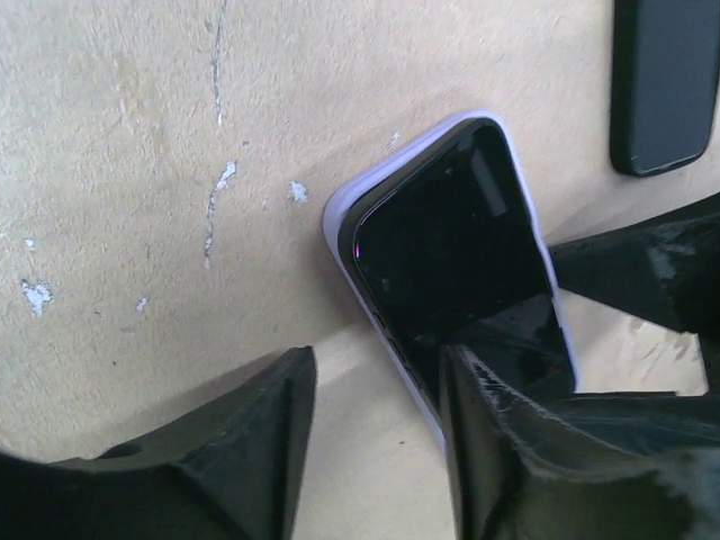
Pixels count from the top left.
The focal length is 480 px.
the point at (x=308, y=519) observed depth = 0.18 metres
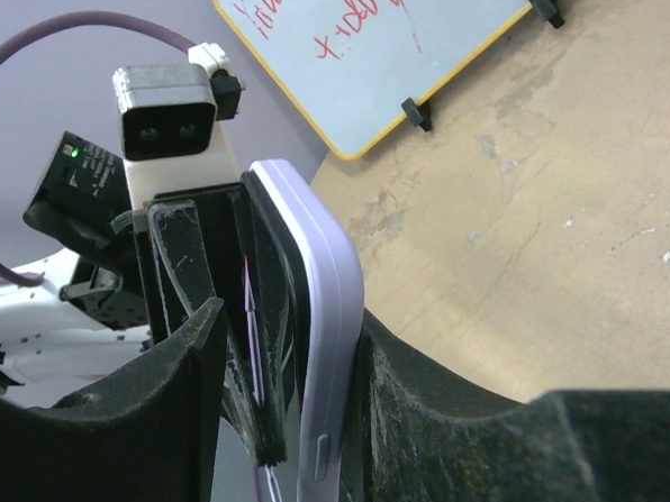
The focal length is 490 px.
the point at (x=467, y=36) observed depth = 0.49 metres
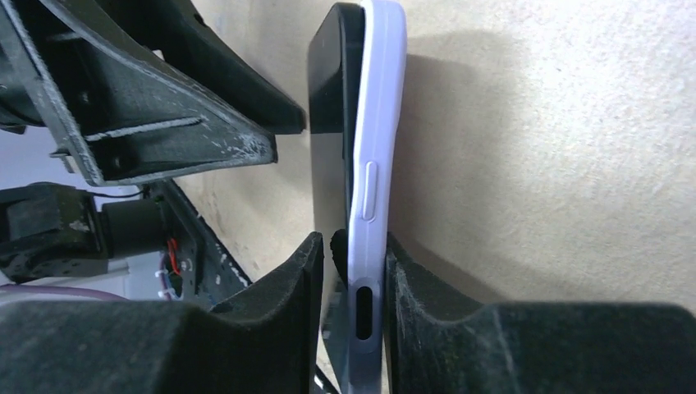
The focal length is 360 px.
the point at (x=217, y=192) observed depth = 0.32 metres
